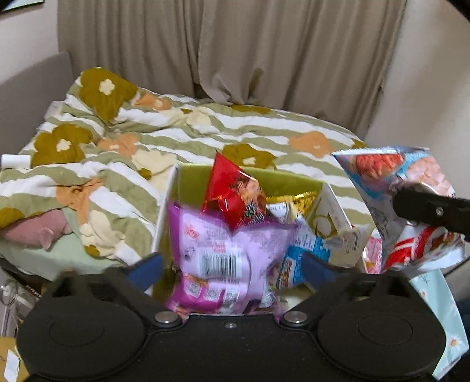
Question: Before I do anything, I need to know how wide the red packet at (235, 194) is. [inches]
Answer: Roughly 3 in.

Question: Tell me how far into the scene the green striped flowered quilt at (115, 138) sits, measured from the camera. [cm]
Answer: Approximately 84 cm.

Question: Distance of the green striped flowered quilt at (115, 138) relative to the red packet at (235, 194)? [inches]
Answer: Close to 33 in.

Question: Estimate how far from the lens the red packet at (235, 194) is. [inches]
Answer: 10 in.

